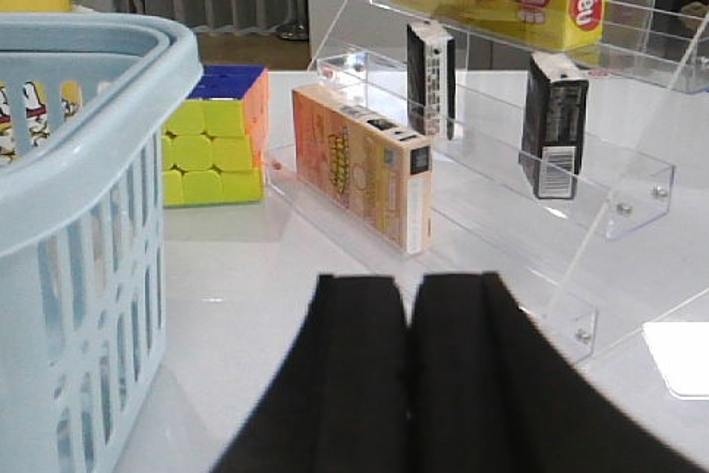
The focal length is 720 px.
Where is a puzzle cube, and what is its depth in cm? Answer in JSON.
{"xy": [216, 133], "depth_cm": 55.3}
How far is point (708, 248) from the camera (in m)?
0.523
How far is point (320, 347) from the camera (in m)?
0.093
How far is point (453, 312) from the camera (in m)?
0.102
